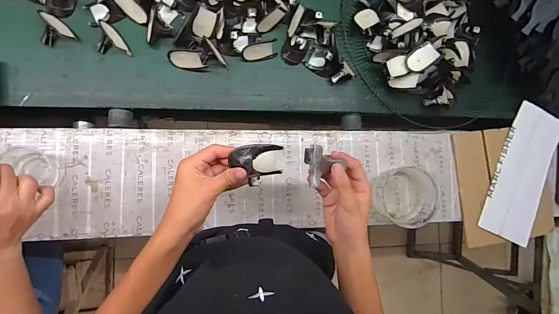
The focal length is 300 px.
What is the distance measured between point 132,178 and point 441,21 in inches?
27.64

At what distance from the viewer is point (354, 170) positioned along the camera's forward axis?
44.0 centimetres

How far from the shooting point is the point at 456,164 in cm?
65.7

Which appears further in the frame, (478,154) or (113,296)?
(478,154)

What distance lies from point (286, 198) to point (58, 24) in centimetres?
53.2

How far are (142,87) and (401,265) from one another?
1.51m

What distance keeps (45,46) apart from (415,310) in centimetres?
184.8

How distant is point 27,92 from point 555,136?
109.6cm

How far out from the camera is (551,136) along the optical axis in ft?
2.28

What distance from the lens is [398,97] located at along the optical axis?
2.179 feet

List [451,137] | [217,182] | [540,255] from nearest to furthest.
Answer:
[217,182] → [451,137] → [540,255]

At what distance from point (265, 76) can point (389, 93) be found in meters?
0.28

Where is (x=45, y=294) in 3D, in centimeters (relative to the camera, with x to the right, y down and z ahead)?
(-52.3, 30.6, 64.7)

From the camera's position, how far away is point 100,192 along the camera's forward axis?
52.6 cm

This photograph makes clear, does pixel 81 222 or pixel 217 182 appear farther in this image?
pixel 81 222

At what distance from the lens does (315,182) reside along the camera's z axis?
423 mm

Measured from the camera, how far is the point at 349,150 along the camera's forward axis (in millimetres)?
616

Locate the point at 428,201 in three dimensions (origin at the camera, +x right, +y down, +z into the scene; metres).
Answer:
(0.293, 0.088, 0.602)

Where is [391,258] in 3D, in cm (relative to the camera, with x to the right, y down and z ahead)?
(57.6, 52.2, 157.1)

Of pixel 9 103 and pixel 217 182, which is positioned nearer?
pixel 217 182

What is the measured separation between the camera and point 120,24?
0.56 metres

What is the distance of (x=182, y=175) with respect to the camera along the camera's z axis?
1.243 feet

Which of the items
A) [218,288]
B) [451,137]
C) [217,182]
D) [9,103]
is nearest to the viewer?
[218,288]
